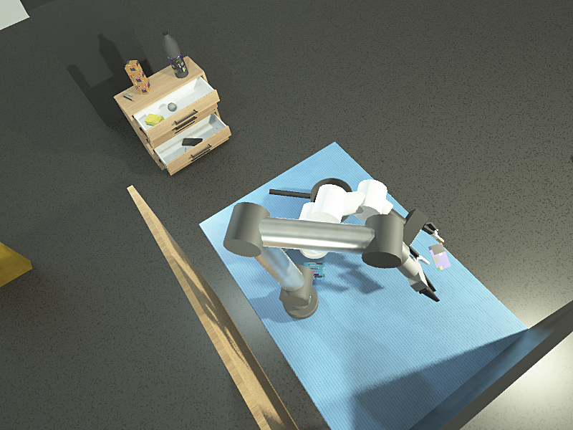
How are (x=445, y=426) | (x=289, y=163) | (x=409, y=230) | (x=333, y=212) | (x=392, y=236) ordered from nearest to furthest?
(x=445, y=426) < (x=392, y=236) < (x=333, y=212) < (x=409, y=230) < (x=289, y=163)

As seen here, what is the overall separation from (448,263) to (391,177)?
1428 mm

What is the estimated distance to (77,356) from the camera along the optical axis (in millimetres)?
2313

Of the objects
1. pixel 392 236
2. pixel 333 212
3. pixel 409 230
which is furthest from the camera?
pixel 409 230

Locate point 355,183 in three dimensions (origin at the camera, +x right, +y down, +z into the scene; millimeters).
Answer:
(300, -138, 1722)

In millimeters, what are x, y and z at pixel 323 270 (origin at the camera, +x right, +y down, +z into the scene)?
(140, 211, 1506)

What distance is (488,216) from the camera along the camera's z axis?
2.478 m

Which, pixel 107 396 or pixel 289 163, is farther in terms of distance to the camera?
pixel 289 163

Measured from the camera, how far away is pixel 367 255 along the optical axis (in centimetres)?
101.1

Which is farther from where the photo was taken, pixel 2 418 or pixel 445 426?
pixel 2 418

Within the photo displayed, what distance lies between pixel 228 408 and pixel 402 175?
180.7 centimetres

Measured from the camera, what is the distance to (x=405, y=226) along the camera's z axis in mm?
1335

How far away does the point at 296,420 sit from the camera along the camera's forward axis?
201.7 cm

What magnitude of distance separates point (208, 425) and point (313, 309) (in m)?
1.095

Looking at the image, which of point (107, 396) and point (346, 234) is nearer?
point (346, 234)

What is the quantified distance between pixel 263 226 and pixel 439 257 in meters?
0.688

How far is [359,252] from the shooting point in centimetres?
102.5

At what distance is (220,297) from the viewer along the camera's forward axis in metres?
2.401

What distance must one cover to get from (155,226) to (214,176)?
1.652m

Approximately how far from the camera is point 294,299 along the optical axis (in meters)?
1.293

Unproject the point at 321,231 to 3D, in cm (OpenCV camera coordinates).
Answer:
(9.0, 4.1, 100.8)

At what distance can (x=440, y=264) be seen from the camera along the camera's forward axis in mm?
1351

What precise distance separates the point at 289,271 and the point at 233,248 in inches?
9.57
